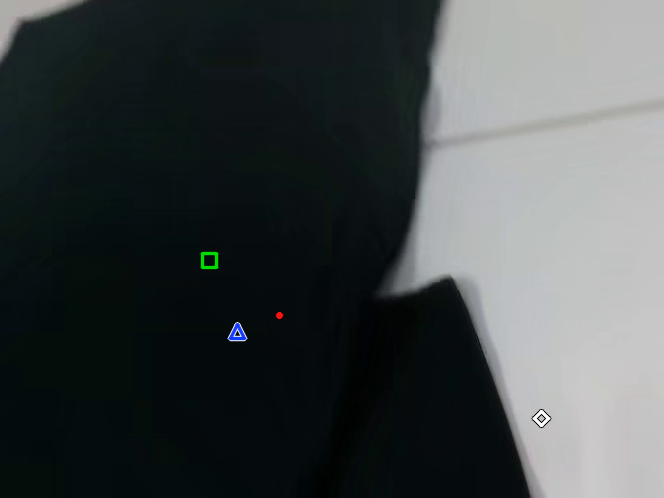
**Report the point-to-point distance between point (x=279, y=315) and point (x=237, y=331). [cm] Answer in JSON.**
{"answer_cm": 2.6}

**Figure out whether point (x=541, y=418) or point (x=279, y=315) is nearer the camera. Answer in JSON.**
{"answer": "point (x=541, y=418)"}

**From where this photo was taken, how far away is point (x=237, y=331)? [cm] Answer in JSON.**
{"answer_cm": 34.9}

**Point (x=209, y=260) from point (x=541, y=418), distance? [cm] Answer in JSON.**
{"answer_cm": 21.2}

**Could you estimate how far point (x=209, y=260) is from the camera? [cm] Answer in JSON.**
{"answer_cm": 38.3}

